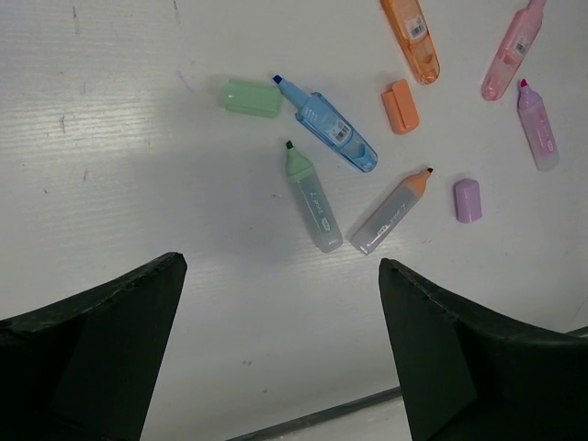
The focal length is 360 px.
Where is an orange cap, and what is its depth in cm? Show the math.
Position in the image: (400, 106)
Edges: (392, 84), (408, 133)
Size in pixels = √((408 − 392)² + (133 − 84)²) = 52 px
Physical size ≈ 4.4 cm
Distance = focal length × physical size ÷ size in pixels = 360 × 4.4 ÷ 52 = 30.5 cm
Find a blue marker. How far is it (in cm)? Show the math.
Position in the image: (331, 134)
Edges: (279, 76), (372, 169)
Size in pixels = √((372 − 279)² + (169 − 76)²) = 132 px
Physical size ≈ 11.0 cm
Distance = focal length × physical size ÷ size in pixels = 360 × 11.0 ÷ 132 = 30.0 cm
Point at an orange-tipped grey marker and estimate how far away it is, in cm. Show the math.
Position in the image: (390, 213)
Edges: (357, 249), (430, 167)
Size in pixels = √((430 − 357)² + (249 − 167)²) = 110 px
Physical size ≈ 10.4 cm
Distance = focal length × physical size ÷ size in pixels = 360 × 10.4 ÷ 110 = 34.0 cm
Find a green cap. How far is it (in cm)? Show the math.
Position in the image: (253, 96)
Edges: (222, 92), (281, 103)
Size in pixels = √((281 − 222)² + (103 − 92)²) = 60 px
Physical size ≈ 4.4 cm
Distance = focal length × physical size ÷ size in pixels = 360 × 4.4 ÷ 60 = 26.4 cm
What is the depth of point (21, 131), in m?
0.24
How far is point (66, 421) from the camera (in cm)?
7.7
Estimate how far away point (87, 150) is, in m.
0.25
